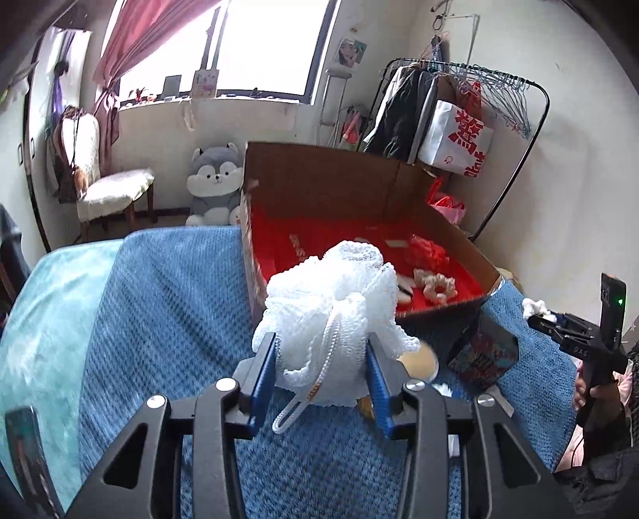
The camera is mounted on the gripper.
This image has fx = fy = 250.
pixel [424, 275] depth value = 348 millimetres
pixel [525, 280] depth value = 831 millimetres
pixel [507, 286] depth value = 433 millimetres
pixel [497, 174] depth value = 884 millimetres
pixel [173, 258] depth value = 286 millimetres
